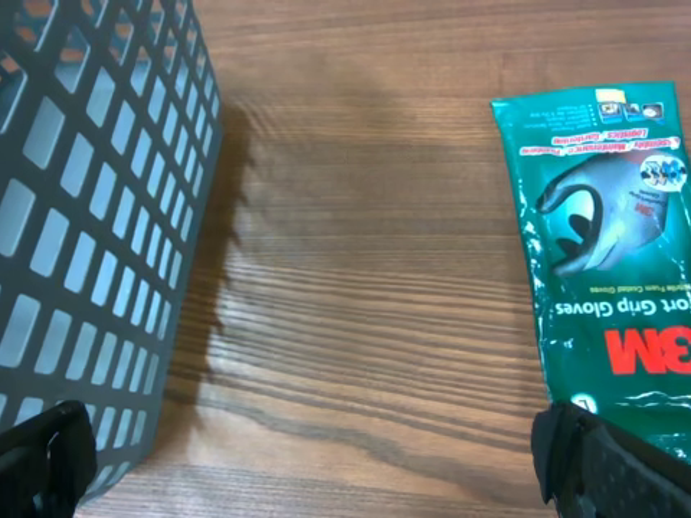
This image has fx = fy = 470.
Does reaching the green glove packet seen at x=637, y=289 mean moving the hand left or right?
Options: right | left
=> right
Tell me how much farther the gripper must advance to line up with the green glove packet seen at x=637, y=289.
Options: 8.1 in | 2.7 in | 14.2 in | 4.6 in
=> 8.1 in
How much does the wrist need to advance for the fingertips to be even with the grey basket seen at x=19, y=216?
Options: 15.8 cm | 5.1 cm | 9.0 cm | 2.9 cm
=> 9.0 cm
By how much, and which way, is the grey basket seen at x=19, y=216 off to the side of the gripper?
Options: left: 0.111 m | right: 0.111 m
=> left: 0.111 m
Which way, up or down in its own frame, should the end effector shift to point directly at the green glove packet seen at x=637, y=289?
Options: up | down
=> down
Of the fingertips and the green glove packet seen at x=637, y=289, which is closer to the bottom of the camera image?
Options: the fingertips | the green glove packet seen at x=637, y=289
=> the fingertips
